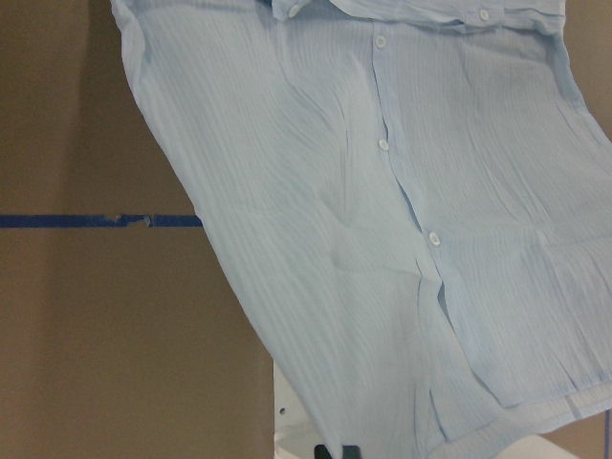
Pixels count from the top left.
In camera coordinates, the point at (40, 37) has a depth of 13.3 in.
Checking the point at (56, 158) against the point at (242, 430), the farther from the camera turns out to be the point at (242, 430).
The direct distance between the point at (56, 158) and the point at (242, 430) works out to 11.1 in.
